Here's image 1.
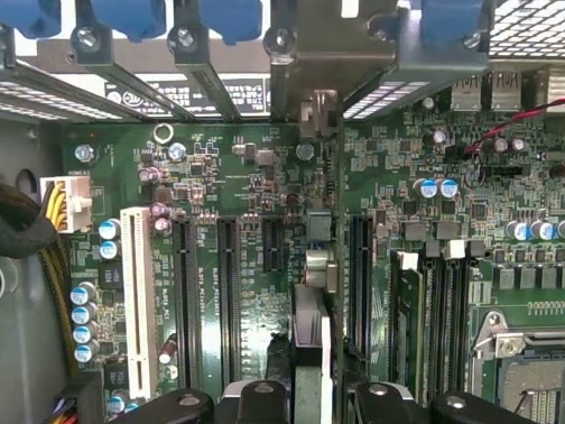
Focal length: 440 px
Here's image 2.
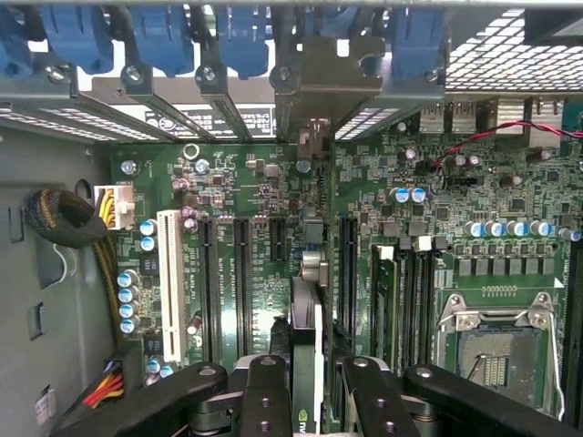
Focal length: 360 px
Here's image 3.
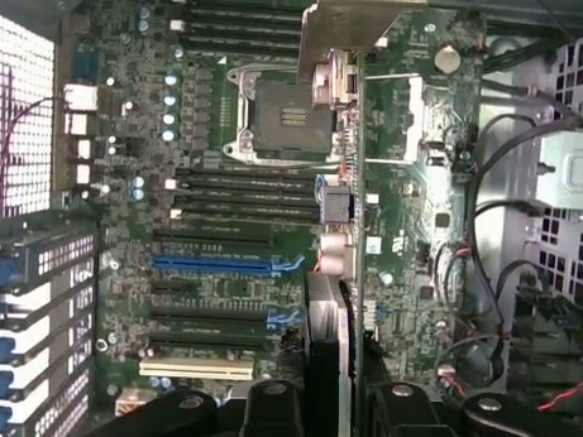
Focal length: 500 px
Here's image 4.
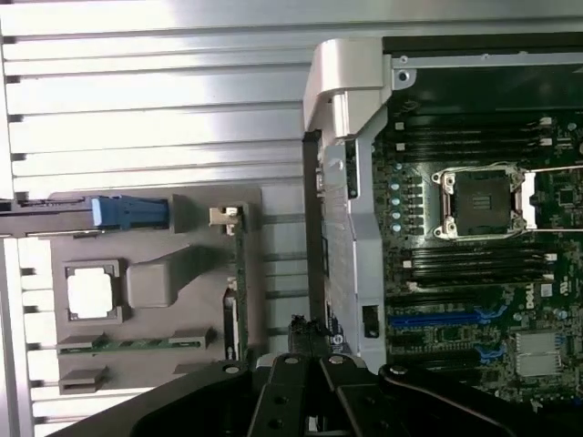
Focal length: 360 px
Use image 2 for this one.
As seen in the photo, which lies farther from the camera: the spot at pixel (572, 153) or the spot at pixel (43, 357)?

spot at pixel (572, 153)

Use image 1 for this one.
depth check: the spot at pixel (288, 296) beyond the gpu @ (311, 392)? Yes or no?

Yes

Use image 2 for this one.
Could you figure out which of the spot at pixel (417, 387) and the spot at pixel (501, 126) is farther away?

spot at pixel (501, 126)

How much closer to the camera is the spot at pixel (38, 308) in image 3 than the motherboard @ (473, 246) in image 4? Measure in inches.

2.6

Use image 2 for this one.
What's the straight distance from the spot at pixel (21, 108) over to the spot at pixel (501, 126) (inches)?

7.2

